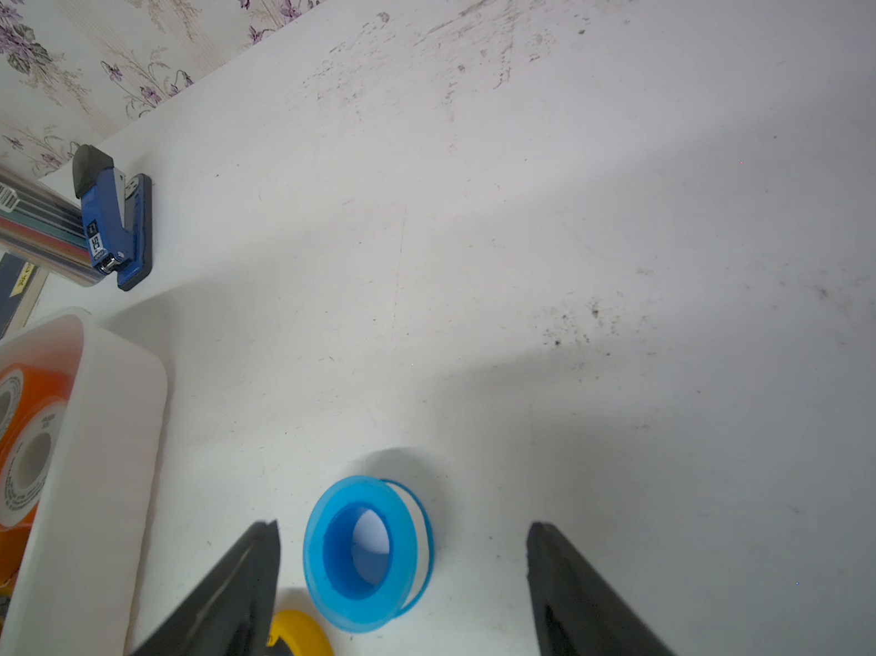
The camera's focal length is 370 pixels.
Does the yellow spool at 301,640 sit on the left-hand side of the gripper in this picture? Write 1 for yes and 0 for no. 1
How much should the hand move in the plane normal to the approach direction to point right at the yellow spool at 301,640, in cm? You'd move 4.1 centimetres to the left and 9.7 centimetres down.
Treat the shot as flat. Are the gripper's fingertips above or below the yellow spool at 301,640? The gripper's fingertips appear above the yellow spool at 301,640 in the shot.
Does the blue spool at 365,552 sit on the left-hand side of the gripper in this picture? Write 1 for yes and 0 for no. 1
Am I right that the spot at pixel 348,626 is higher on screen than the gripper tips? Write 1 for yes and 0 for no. 0.
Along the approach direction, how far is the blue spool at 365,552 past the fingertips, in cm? About 5.2 centimetres.
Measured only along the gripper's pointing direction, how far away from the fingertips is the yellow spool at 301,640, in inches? That'd be 1.0 inches.
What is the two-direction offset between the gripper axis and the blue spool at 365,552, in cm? The alignment correction needed for the blue spool at 365,552 in the tool frame is 1.4 centimetres to the left and 7.9 centimetres down.
